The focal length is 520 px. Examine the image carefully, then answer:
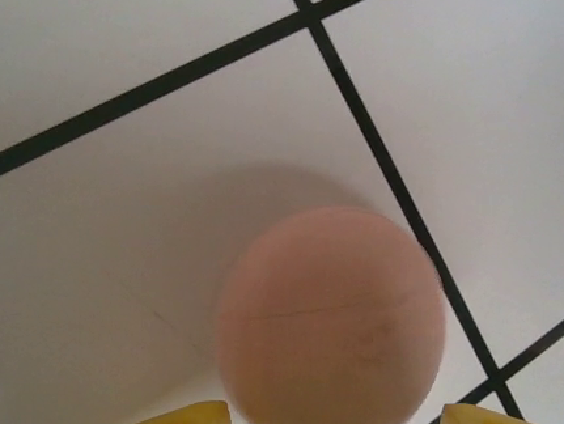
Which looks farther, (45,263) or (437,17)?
(437,17)

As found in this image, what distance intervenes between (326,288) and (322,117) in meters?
0.042

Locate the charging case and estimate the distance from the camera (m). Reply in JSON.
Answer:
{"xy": [330, 329], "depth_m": 0.095}

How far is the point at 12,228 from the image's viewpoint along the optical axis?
0.339ft

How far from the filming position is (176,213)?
110 millimetres

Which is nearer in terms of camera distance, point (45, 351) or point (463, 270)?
point (45, 351)

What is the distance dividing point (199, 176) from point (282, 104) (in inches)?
0.95

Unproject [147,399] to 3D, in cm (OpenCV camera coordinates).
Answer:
(-2.8, 3.9, 10.8)

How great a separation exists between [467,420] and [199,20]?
93 mm

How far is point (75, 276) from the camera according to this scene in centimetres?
10.6

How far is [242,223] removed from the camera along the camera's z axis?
11.3cm

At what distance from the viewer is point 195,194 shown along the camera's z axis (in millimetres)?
111

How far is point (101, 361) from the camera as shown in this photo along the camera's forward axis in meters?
0.106

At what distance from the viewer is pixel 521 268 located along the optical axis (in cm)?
12.9

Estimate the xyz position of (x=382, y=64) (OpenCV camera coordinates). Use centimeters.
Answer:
(2.4, -3.4, 12.1)

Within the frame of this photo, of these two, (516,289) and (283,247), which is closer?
(283,247)

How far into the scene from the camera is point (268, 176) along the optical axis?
115mm
